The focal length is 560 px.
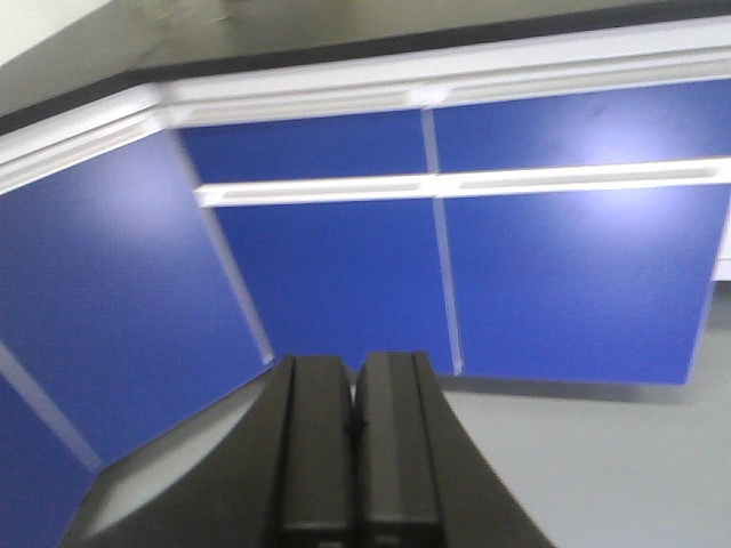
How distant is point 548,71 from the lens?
2.275ft

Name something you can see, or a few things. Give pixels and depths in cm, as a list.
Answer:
- blue cabinet doors (343, 274): 99.5 cm

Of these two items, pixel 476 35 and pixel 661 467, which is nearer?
pixel 476 35

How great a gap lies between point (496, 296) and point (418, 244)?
167 millimetres

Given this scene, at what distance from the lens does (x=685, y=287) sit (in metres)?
0.858

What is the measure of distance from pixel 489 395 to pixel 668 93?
2.199 feet

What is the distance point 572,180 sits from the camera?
788 mm

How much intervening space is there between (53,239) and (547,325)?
0.803m

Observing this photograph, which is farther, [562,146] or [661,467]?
[661,467]

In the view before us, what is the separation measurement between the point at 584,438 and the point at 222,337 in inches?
27.35

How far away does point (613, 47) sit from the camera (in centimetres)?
65.8

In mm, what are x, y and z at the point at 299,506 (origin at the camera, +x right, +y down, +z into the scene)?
(-7, 35, 78)

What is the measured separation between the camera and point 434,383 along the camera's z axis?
0.105 m

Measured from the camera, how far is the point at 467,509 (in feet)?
0.235

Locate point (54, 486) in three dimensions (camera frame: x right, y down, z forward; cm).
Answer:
(-49.7, 39.6, 93.8)

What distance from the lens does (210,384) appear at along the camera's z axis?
3.641ft

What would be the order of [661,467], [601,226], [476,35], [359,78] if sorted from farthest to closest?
1. [661,467]
2. [601,226]
3. [359,78]
4. [476,35]

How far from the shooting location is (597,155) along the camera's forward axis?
0.758m
